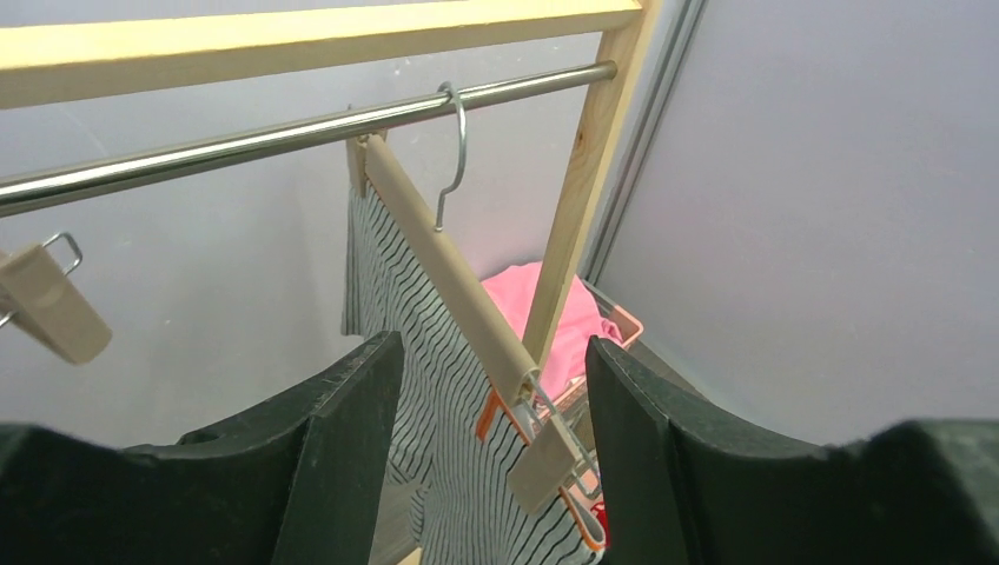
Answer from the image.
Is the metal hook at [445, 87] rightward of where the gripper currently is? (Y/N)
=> N
